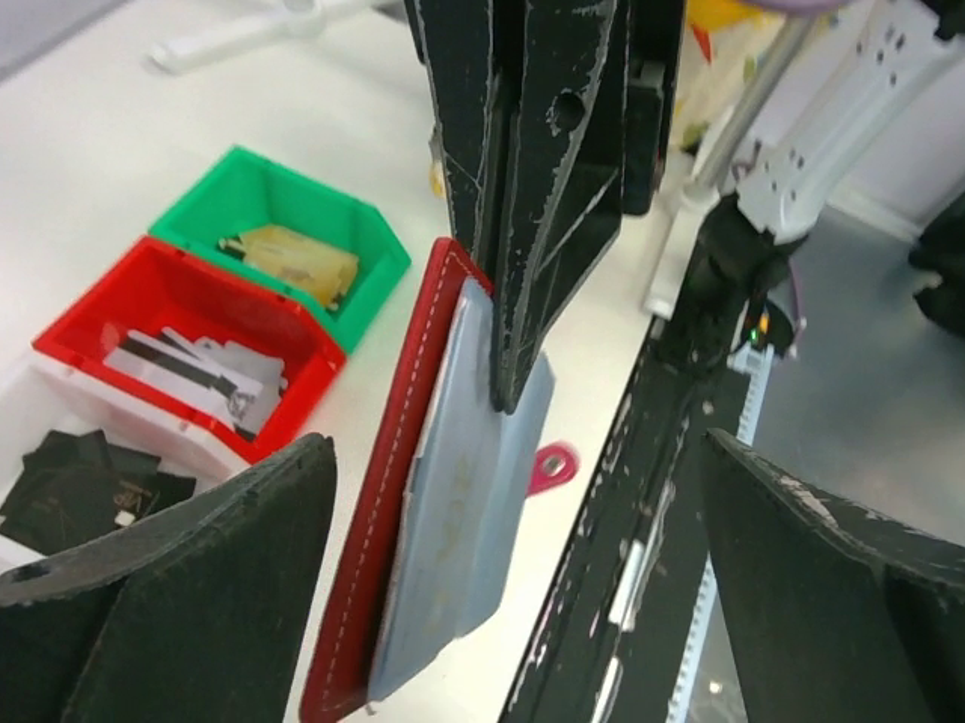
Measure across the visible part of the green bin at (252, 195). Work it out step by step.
Real size: about 18.2 cm
Edge pixels: (199, 182), (387, 297)
Apparent size = sqrt((387 - 199)^2 + (297 - 182)^2) = 220 px
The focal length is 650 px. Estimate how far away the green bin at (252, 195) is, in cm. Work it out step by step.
Depth = focal length * real size / apparent size = 650 * 18.2 / 220 = 53.8 cm
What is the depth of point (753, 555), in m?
0.11
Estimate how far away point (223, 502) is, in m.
0.10
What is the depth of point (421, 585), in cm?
14.7
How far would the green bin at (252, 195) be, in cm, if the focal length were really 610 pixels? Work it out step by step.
Depth = focal length * real size / apparent size = 610 * 18.2 / 220 = 50.5 cm
